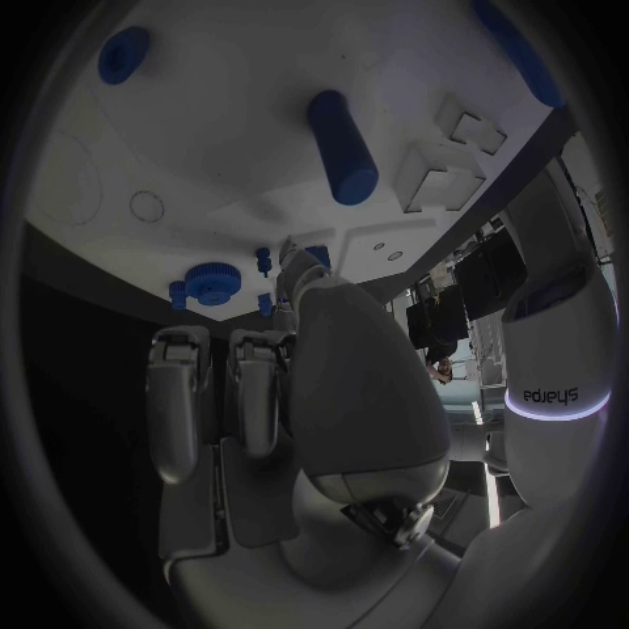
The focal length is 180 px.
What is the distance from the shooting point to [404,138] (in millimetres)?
80

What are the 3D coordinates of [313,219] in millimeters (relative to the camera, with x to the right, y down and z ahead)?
(3, -64, 140)

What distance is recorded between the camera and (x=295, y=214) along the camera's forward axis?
13.0cm

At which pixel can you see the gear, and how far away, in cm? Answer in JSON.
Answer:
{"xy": [209, 283], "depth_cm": 15.7}

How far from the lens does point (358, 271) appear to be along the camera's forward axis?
0.255 metres

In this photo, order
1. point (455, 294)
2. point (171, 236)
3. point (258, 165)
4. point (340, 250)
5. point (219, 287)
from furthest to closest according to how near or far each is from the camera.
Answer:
point (455, 294), point (340, 250), point (219, 287), point (171, 236), point (258, 165)

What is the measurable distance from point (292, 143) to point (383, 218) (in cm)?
12.2

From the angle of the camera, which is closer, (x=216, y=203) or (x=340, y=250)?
(x=216, y=203)

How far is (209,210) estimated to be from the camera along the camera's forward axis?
0.308ft

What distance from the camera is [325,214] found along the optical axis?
13.8 cm

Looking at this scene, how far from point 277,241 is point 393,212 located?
4.56 inches

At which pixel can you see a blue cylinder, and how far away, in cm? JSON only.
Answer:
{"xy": [345, 147], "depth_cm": 4.5}

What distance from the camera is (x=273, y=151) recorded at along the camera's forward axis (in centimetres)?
6.7

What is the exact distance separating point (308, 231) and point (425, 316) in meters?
1.468

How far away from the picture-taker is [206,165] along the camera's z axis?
6.2 cm

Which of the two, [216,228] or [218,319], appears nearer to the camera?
[216,228]

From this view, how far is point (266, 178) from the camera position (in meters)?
0.080

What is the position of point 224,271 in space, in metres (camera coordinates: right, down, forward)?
(-0.084, -0.033, 0.157)

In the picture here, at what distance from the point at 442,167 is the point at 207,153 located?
0.441 ft
